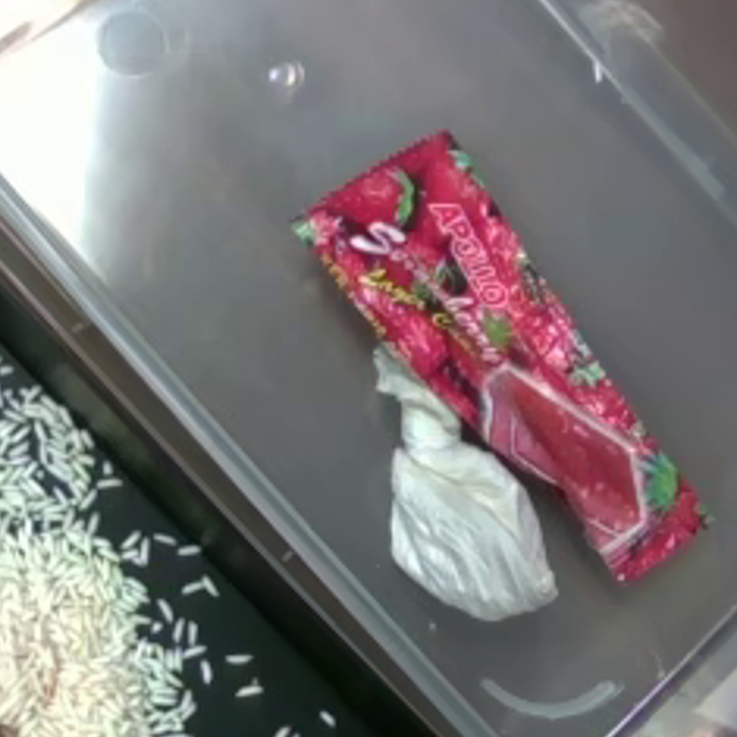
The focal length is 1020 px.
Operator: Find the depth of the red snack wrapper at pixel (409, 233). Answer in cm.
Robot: 28.0 cm.
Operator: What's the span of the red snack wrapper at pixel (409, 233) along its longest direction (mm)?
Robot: 134 mm.
